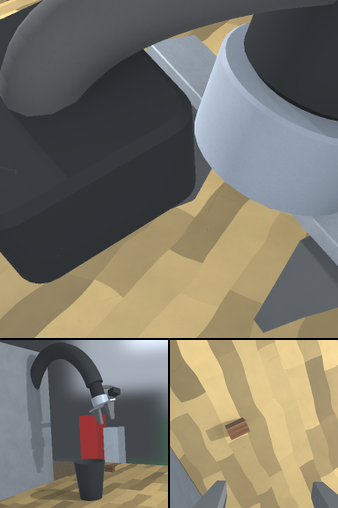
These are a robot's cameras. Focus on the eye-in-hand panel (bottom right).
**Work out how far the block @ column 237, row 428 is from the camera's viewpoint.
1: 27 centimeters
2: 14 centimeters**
1

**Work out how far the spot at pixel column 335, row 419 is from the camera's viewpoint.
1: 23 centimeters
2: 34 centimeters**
2

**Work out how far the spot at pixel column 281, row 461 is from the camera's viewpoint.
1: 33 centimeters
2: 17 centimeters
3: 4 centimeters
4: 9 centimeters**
1

